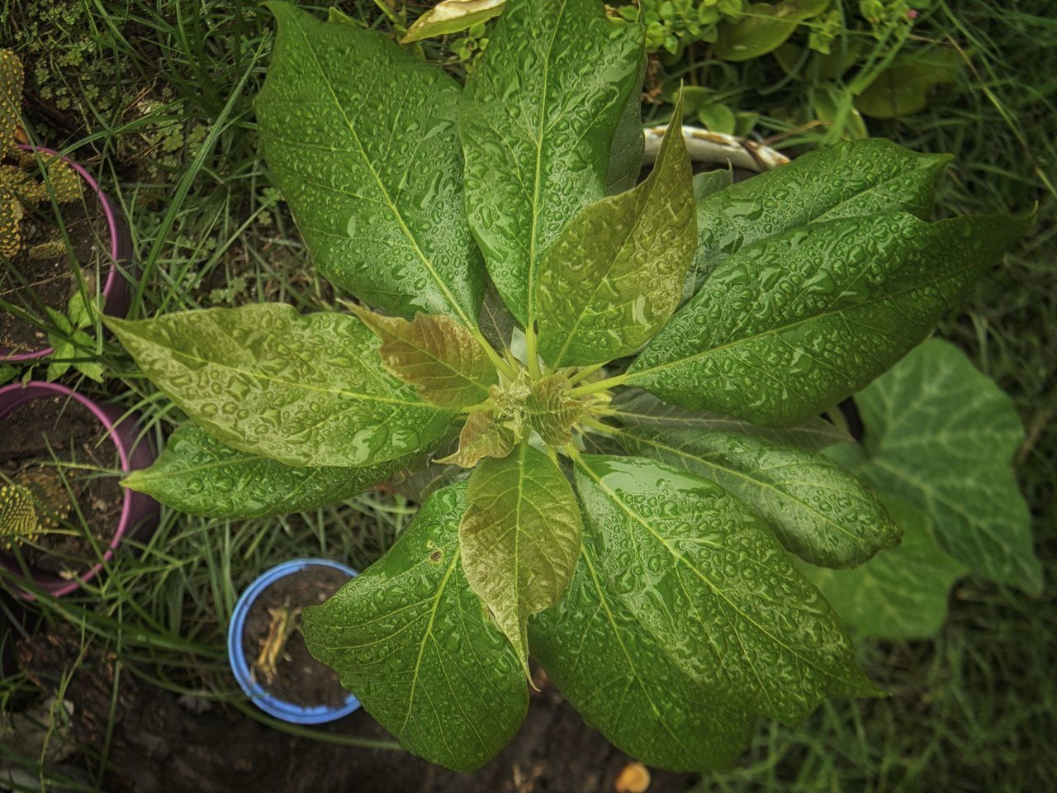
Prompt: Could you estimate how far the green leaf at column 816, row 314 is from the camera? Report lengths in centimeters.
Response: 55.6 cm

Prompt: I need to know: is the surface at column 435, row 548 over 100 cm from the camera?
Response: no

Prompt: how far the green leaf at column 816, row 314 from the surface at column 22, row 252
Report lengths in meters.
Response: 0.399 m

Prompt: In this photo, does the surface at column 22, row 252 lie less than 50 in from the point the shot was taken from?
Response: yes

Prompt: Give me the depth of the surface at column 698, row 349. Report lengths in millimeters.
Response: 569 mm

